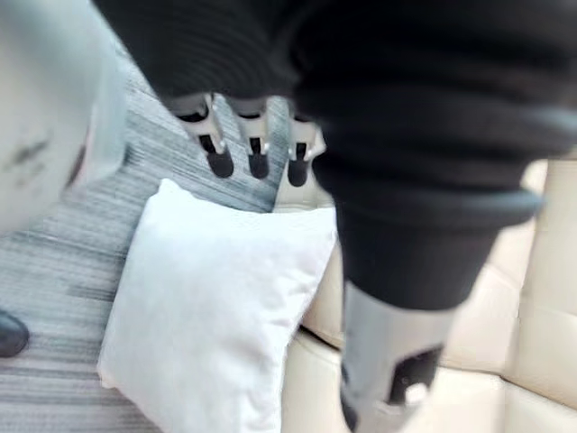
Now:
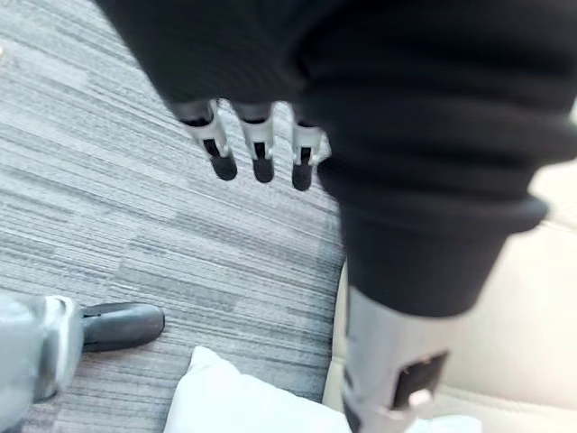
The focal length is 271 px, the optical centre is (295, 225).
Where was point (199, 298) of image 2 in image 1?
hidden
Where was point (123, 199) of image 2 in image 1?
hidden
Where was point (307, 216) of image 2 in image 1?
hidden
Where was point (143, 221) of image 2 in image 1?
hidden
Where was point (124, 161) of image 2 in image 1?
hidden
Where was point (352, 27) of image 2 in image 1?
on the gripper
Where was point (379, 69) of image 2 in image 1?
on the gripper
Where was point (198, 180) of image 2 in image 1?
hidden
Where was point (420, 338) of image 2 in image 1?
on the gripper
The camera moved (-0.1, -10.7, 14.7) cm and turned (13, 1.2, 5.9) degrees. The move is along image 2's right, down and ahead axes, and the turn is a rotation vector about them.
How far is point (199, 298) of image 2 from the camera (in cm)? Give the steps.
Same point in image 1: hidden, so can't triangulate
Estimated depth: about 48.0 cm
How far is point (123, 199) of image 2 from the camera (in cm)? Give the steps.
Same point in image 1: hidden, so can't triangulate
Estimated depth: about 44.6 cm
